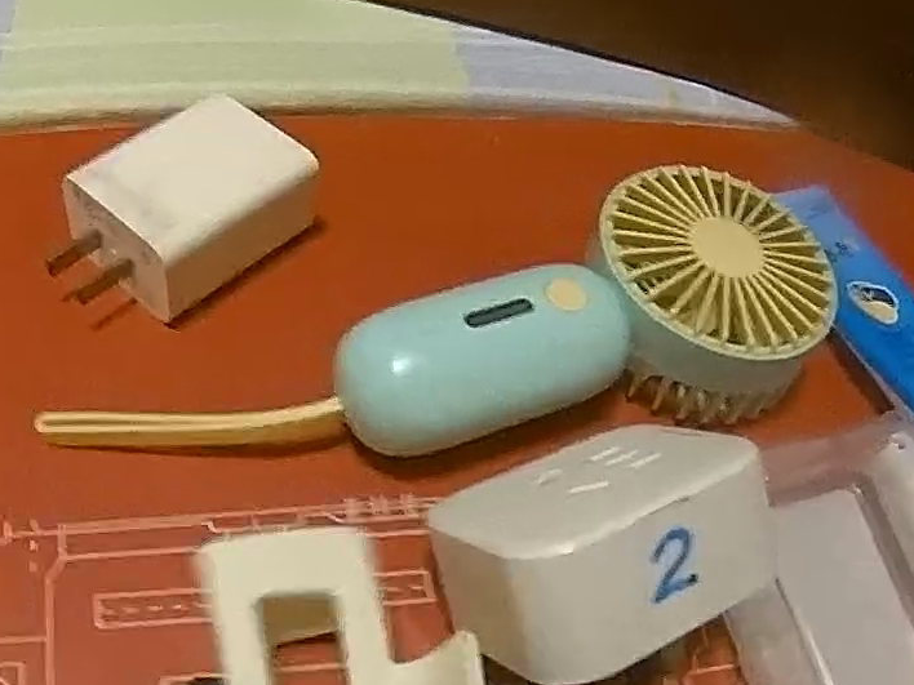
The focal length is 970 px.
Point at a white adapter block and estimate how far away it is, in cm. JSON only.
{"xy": [598, 552], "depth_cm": 15.6}
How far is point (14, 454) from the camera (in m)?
0.206
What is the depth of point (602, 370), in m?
0.210
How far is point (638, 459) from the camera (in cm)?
17.8
